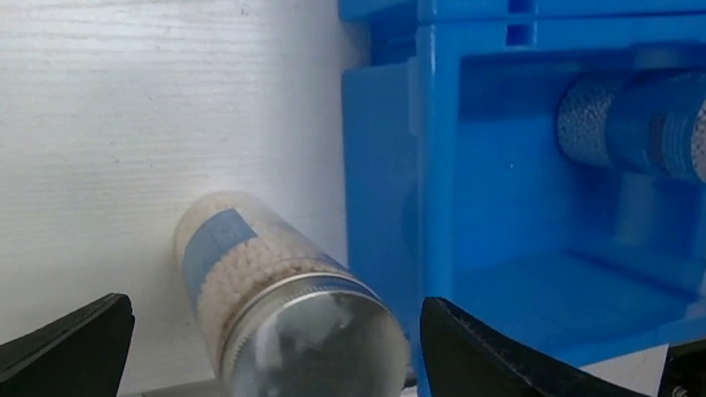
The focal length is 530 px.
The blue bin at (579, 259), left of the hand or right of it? Right.
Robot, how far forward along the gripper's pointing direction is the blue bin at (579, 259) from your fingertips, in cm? 13.1 centimeters.
